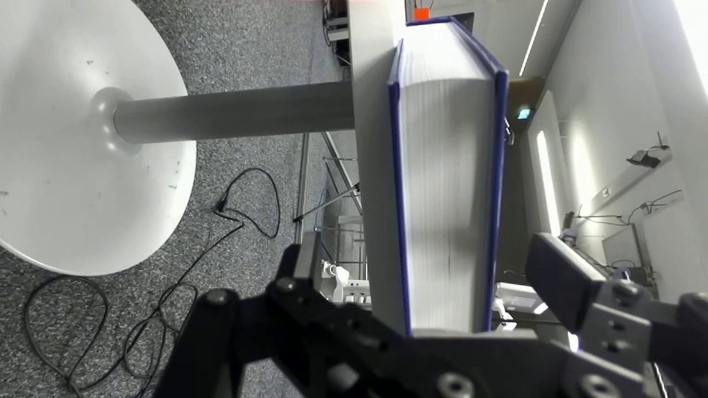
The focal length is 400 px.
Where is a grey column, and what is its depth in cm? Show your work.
Pixel: (311, 108)
Endpoints: (231, 92), (235, 136)
Apparent size = √((235 − 231)² + (136 − 92)²) = 44 px
Actual size ≈ 8.2 cm
Distance = focal length × actual size / apparent size = 400 × 8.2 / 44 = 74.5 cm
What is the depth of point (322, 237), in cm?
224.4
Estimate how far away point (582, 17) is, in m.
4.261
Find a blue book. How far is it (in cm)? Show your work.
Pixel: (448, 82)
Endpoints: (396, 177), (501, 172)
Apparent size = √((501 − 396)² + (177 − 172)²) = 105 px
Actual size ≈ 3.5 cm
Distance = focal length × actual size / apparent size = 400 × 3.5 / 105 = 13.3 cm
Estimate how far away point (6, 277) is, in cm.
64.7
